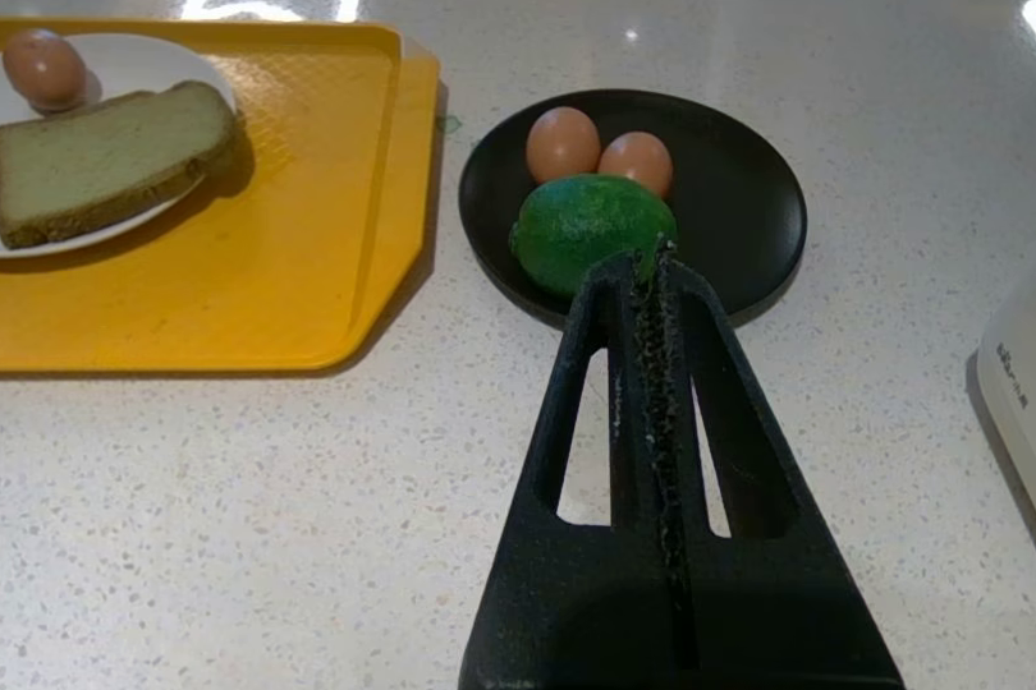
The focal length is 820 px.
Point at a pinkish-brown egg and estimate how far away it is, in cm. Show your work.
Location: (44, 68)
Edge pixels: (21, 95), (71, 46)
Span in the image = sqrt((71 - 21)^2 + (95 - 46)^2) = 70 px
Physical span ≈ 4.3 cm
Distance = focal length * physical span / span in the image = 820 * 4.3 / 70 = 50.4 cm
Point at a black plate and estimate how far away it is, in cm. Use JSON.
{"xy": [738, 196], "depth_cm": 49.7}
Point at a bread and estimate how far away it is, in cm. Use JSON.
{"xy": [90, 164], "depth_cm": 46.6}
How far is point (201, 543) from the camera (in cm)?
35.9
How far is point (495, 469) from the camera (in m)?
0.389
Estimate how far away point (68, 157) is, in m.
0.470
